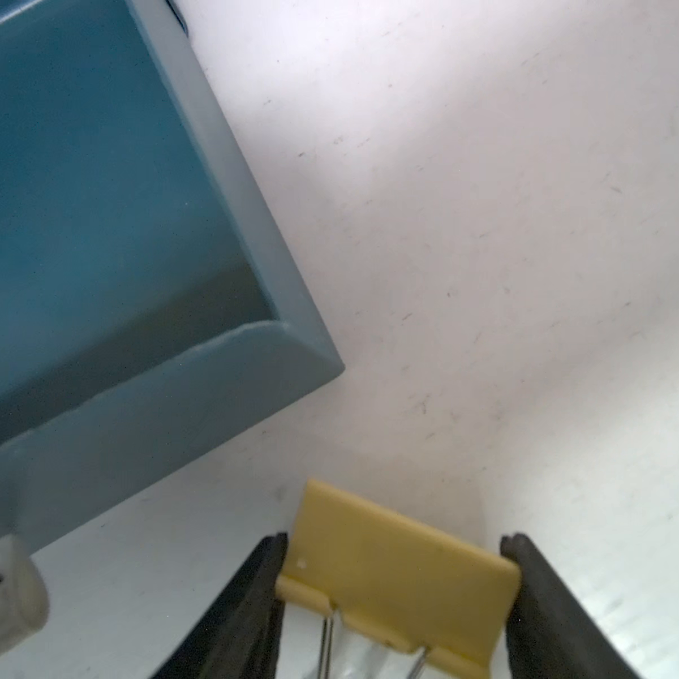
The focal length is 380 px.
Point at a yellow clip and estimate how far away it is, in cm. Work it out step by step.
Location: (413, 588)
Endpoints: (290, 537), (502, 626)
Apparent size = √((502 − 290)² + (626 − 537)²) = 230 px
Physical size ≈ 4.8 cm
Distance from the camera = focal length × physical size ÷ apparent size = 380 × 4.8 ÷ 230 = 7.9 cm
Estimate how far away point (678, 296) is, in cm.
12.0
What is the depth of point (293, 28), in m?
0.155
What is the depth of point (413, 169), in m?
0.138
